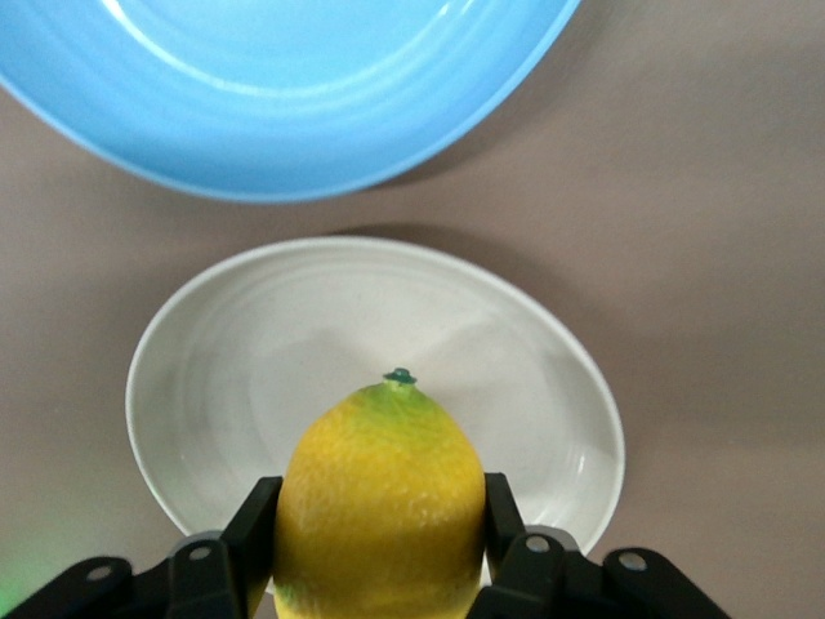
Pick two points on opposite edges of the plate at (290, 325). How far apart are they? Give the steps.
True size ≈ 17.8 cm
Opposite edges: (128, 380), (612, 400)
Size in pixels = √((612 - 128)² + (400 - 380)²) = 484 px
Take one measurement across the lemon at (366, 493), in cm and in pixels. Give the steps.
True size ≈ 5.5 cm
Opposite edges: (280, 493), (484, 493)
Size in pixels = 484 - 280 = 204 px
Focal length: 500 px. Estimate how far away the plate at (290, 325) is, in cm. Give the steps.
Distance = focal length × true size / size in pixels = 500 × 17.8 / 484 = 18.4 cm
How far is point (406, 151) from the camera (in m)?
0.15
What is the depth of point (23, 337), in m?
0.23
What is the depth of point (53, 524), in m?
0.29
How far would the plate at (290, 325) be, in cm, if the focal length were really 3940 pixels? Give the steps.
Distance = focal length × true size / size in pixels = 3940 × 17.8 / 484 = 144.9 cm
